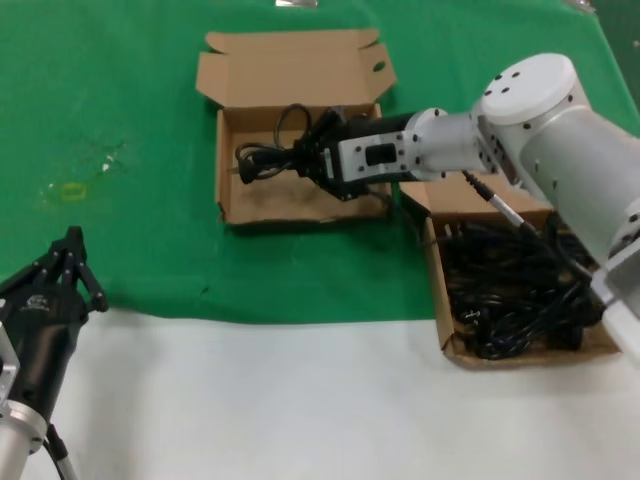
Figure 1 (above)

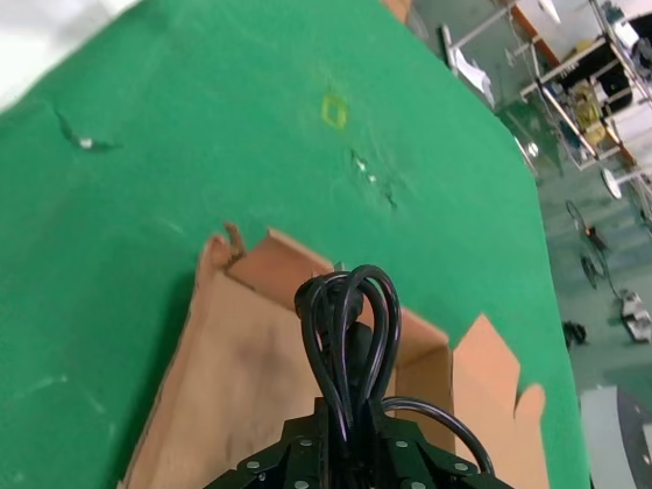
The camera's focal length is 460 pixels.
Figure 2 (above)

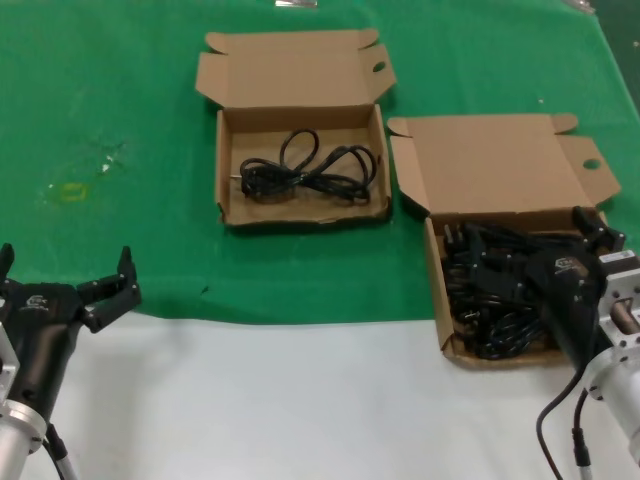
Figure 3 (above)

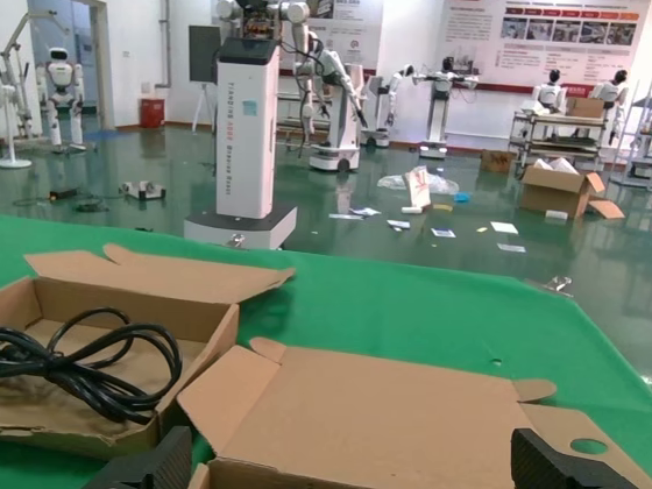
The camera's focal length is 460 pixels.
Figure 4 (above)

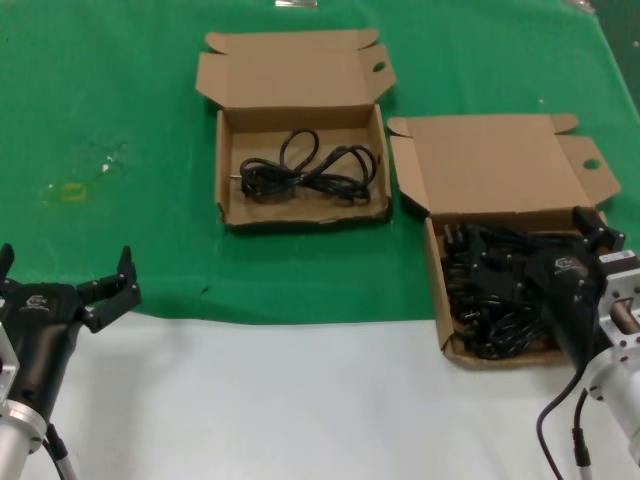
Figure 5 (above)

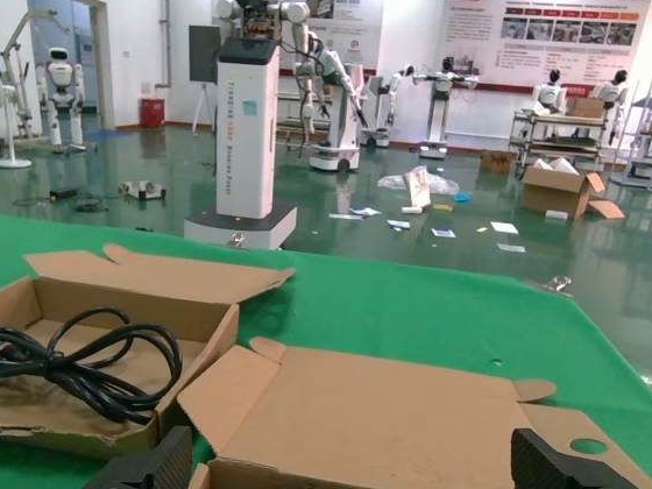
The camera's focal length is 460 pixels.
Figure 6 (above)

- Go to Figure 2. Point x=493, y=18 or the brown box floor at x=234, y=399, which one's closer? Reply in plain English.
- Checking the brown box floor at x=234, y=399 against point x=493, y=18, the one with less depth is the brown box floor at x=234, y=399.
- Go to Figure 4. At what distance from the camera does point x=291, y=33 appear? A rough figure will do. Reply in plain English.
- From where the picture was taken, point x=291, y=33 is about 265 cm away.
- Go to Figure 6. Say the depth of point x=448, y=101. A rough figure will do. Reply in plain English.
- The camera is separated from point x=448, y=101 by 685 cm.
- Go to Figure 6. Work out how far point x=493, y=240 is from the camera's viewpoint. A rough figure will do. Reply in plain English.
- As far as I can tell, point x=493, y=240 is 366 cm from the camera.
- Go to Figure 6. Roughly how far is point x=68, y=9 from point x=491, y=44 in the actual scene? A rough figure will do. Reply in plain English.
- The actual distance between point x=68, y=9 and point x=491, y=44 is close to 577 cm.
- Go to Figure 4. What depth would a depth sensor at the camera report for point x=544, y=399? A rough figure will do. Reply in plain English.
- The camera sees point x=544, y=399 at a depth of 46 cm.
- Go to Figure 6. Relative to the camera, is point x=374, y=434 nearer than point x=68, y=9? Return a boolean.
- true
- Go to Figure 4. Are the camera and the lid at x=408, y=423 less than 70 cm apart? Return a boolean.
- true
